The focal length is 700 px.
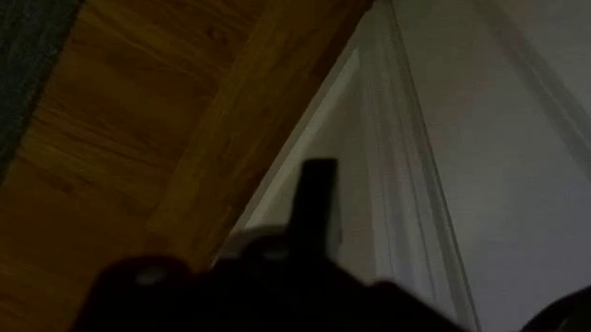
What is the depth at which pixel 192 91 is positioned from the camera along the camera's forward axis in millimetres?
1187

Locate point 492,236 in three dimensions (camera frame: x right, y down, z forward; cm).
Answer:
(12.0, 4.3, 41.3)

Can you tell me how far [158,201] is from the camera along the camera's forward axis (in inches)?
50.74

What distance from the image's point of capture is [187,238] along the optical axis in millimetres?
1323

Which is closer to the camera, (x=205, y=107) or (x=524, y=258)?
(x=524, y=258)

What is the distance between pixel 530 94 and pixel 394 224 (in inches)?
5.93

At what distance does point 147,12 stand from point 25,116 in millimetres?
276

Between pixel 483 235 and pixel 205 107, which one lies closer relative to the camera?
pixel 483 235

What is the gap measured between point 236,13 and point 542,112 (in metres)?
0.76

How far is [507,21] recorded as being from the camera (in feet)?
1.86

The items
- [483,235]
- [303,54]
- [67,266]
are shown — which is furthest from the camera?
[67,266]

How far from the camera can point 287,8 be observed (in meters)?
1.11

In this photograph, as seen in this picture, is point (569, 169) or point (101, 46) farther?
point (101, 46)

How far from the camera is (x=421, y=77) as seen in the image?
71.1cm

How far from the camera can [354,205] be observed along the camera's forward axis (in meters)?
0.72

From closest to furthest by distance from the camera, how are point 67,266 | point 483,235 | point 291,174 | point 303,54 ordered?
point 483,235, point 291,174, point 303,54, point 67,266

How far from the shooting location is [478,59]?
1.915ft

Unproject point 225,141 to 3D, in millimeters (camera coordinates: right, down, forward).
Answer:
(-117, -43, 1227)

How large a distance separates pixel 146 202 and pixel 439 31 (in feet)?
2.39

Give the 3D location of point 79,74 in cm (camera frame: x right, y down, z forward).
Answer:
(-34.3, -14.9, 118.2)

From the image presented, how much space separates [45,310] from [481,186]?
3.749 ft

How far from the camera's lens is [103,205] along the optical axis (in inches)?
51.05

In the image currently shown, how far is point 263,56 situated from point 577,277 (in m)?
0.89
